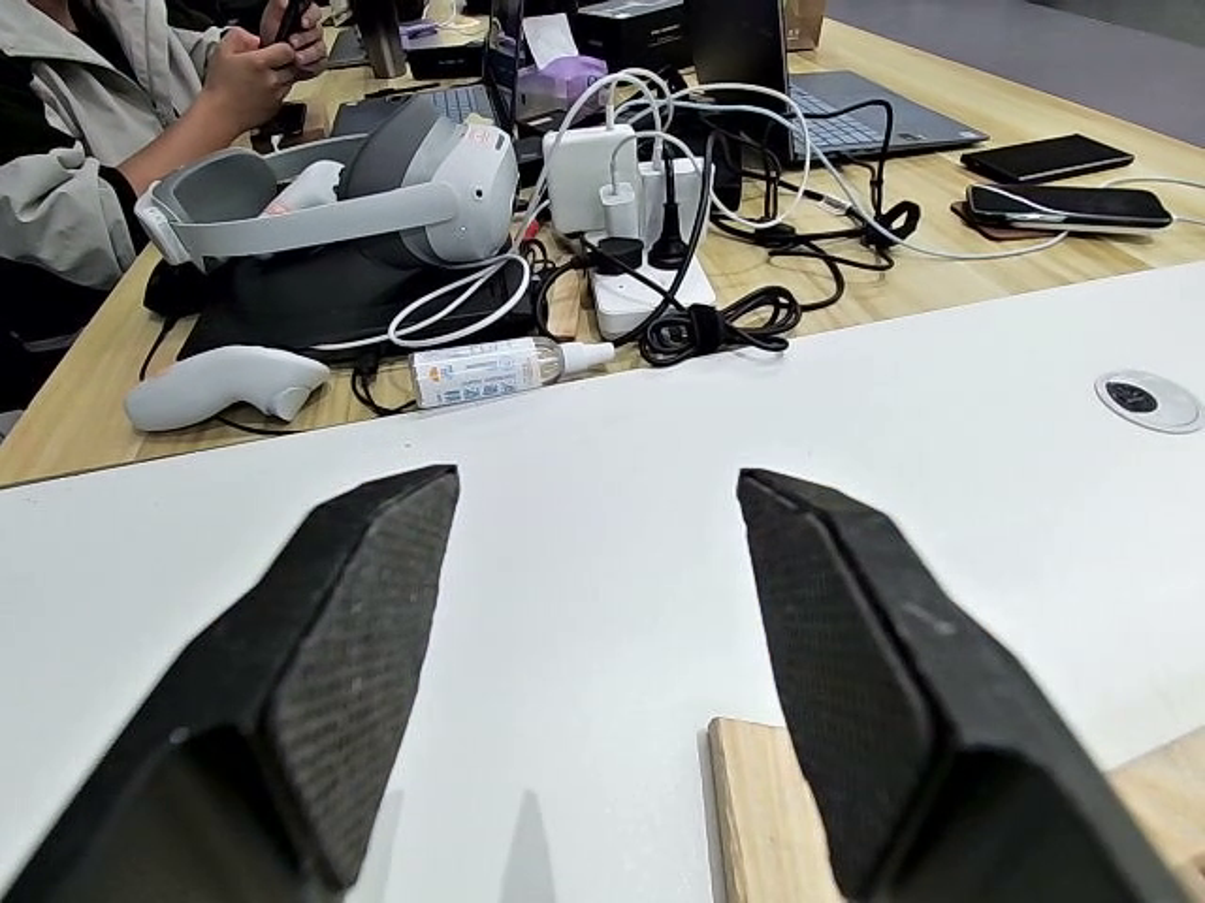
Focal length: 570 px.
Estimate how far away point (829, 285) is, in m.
0.494
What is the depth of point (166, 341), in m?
0.497
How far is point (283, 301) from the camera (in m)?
0.480
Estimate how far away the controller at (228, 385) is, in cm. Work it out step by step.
True span: about 13.0 cm
Endpoints: (129, 393), (326, 378)
Apparent span = sqrt((326 - 129)^2 + (393 - 378)^2) = 198 px
Distance = focal length * true span / apparent span = 570 * 13.0 / 198 = 37.4 cm
